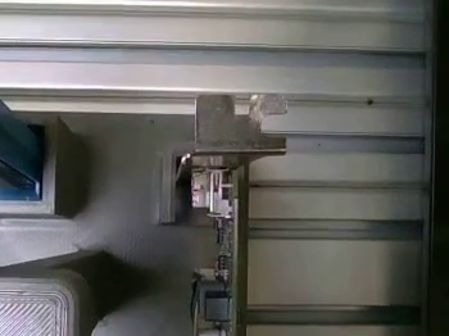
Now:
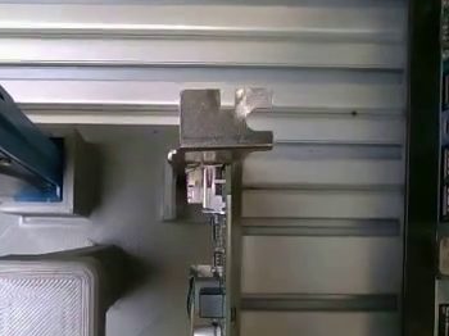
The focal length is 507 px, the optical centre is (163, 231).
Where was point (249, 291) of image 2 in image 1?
[256, 302]
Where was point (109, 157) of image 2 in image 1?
[99, 150]
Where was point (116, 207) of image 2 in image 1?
[106, 207]
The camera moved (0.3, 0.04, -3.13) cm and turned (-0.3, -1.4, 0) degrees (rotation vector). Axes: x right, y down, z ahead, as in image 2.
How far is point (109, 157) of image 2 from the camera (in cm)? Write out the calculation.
In image 1: (99, 150)
Lens distortion: small
Corrected for the turn = (99, 150) rotated by (0.3, 1.4, 0) degrees = (112, 148)
Disparity in y = 148 - 157 = -9 px, too small to triangulate
Estimated depth ≈ 25.8 cm
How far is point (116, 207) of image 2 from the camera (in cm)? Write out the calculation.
In image 1: (106, 207)
Lens distortion: small
Corrected for the turn = (106, 207) rotated by (0.3, 1.4, 0) degrees = (118, 204)
Disparity in y = 204 - 207 = -3 px, too small to triangulate
Estimated depth ≈ 25.7 cm
